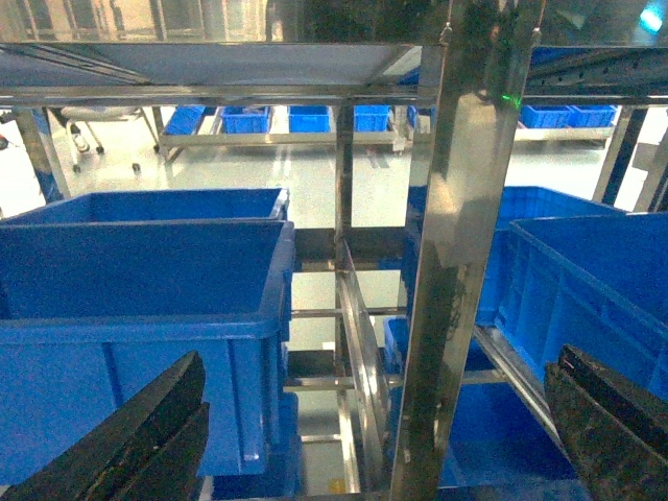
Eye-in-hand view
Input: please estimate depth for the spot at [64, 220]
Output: Approx. 873 millimeters.
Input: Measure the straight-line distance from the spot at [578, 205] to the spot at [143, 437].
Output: Approx. 982 millimeters.
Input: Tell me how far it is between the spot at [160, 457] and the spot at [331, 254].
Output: Approx. 967 millimeters.
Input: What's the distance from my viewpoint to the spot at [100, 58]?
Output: Approx. 253 millimeters.
